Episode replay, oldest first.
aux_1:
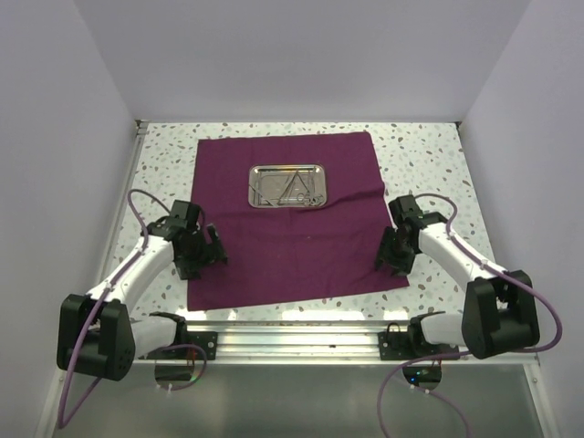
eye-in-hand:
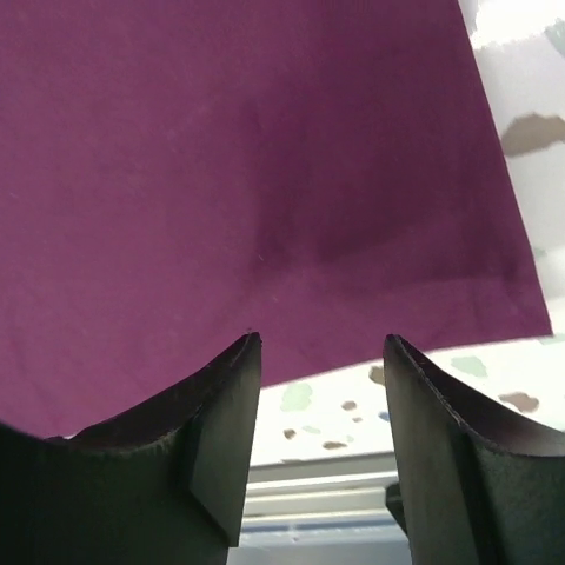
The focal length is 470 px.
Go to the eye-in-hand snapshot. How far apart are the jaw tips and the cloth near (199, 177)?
around 2.6 inches
